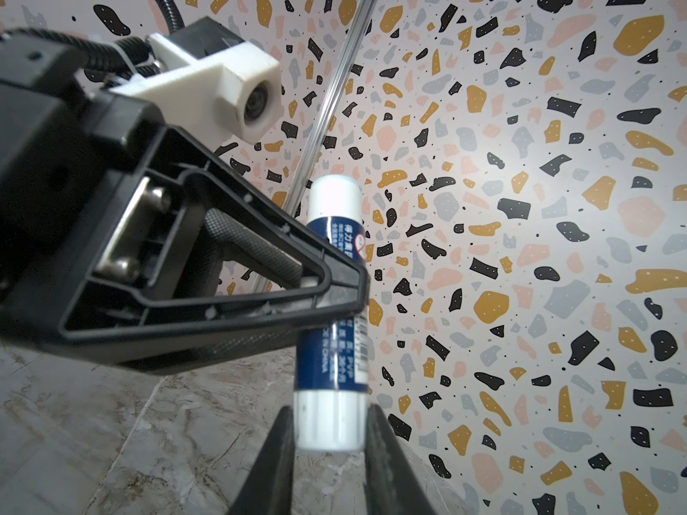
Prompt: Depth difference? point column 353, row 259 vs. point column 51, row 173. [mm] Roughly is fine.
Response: roughly 35 mm

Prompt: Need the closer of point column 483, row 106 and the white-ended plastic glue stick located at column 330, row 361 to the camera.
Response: the white-ended plastic glue stick located at column 330, row 361

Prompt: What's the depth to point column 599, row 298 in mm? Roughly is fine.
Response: roughly 513 mm

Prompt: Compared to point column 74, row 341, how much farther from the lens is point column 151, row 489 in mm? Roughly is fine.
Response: roughly 274 mm

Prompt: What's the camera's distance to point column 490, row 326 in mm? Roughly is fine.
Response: roughly 594 mm

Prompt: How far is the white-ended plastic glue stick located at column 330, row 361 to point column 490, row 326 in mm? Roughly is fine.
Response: roughly 594 mm

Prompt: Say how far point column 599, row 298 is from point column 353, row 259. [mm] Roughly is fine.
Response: roughly 602 mm

